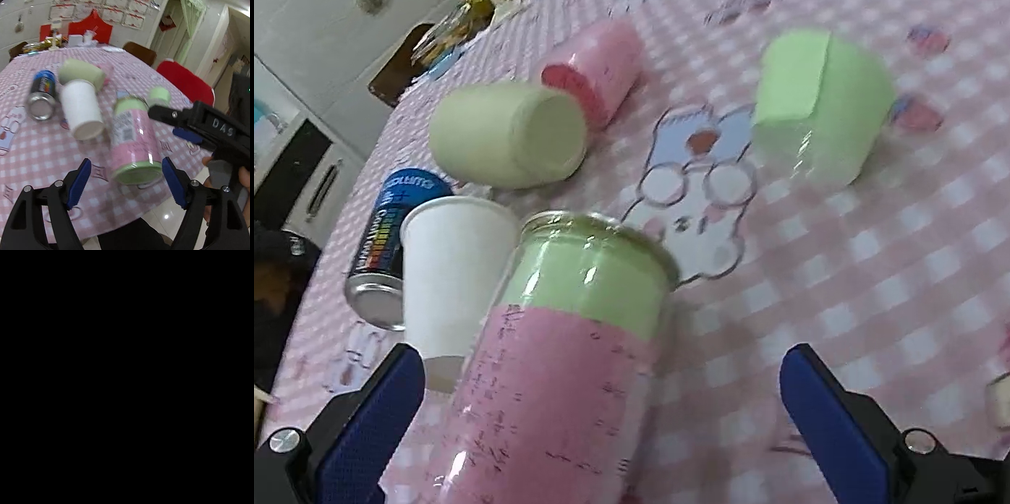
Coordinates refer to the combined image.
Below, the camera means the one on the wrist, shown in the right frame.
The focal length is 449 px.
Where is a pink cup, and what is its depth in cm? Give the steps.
Location: (603, 78)
Edges: (572, 38), (629, 94)
Span in the image = √((629 - 572)² + (94 - 38)²) = 80 px
Real span ≈ 5.8 cm
Distance = focal length · real span / span in the image = 449 · 5.8 / 80 = 32.6 cm
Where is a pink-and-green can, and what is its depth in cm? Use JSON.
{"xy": [546, 425], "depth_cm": 12.1}
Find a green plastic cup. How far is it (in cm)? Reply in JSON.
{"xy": [821, 107], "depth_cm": 14.5}
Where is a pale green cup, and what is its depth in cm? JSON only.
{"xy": [509, 136], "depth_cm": 25.9}
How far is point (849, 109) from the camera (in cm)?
14.7
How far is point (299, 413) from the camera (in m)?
0.332
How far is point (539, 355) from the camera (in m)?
0.132
